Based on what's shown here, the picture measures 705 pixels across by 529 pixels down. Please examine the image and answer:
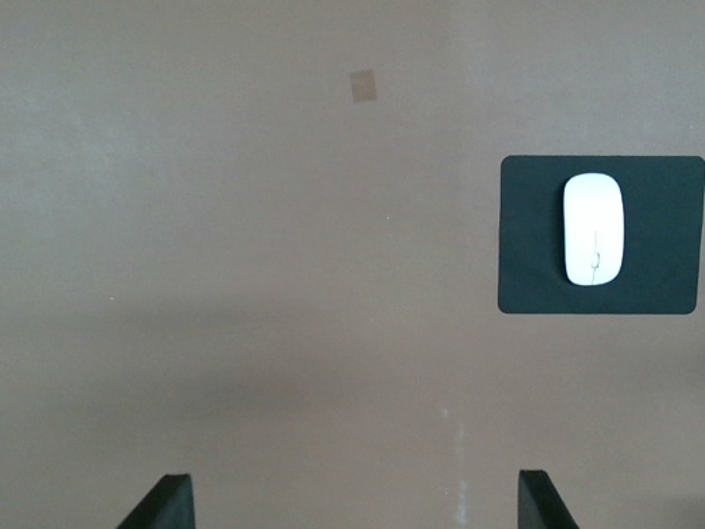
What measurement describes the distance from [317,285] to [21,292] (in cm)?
31.8

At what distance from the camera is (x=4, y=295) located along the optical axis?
2.014 ft

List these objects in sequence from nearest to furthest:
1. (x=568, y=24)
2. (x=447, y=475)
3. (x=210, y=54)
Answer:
(x=568, y=24)
(x=210, y=54)
(x=447, y=475)

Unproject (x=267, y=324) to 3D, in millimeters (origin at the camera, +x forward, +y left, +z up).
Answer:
(591, 90, -63)

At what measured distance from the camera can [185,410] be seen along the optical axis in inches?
24.14

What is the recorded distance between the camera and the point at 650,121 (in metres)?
0.526

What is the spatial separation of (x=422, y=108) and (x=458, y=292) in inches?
7.50

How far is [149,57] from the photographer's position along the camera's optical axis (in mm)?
564

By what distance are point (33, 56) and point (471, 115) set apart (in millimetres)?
443

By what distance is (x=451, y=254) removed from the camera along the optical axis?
562 millimetres

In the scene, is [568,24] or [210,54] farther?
[210,54]

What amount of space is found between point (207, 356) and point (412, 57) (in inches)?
14.80

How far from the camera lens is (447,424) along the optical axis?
587 millimetres

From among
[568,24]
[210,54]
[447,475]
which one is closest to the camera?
[568,24]

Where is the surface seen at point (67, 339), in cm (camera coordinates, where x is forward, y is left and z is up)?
(61.4, 30.8, -8.2)

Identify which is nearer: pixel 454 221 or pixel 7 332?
pixel 454 221

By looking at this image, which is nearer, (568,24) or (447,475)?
(568,24)

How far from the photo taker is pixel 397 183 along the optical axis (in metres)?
0.558

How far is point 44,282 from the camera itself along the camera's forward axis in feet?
1.994

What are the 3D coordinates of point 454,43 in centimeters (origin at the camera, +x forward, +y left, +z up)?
(53.4, -10.0, 21.7)

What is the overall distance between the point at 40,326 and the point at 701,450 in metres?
0.730

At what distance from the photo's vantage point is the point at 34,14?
569 mm

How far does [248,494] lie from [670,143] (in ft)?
1.911
